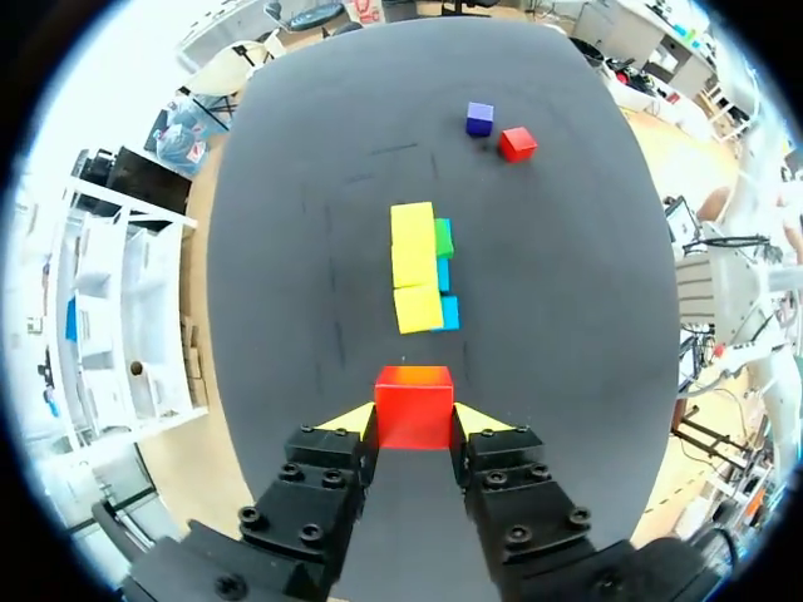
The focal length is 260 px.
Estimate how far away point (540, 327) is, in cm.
25.7
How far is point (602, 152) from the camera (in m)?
0.251
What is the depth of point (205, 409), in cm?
108.1
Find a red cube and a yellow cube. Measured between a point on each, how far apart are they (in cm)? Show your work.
Red cube: at (517, 144), depth ≈ 23.3 cm
Yellow cube: at (419, 314), depth ≈ 18.1 cm
Offset in the image plane ≈ 21.2 cm
Depth offset = 23.3 − 18.1 = 5.2 cm
Total distance = √(offset in the image plane² + depth offset²) = √(21.2² + 5.2²) = 21.8 cm
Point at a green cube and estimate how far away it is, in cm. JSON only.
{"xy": [444, 250], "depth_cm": 21.0}
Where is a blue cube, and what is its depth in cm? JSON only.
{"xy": [444, 282], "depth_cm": 24.0}
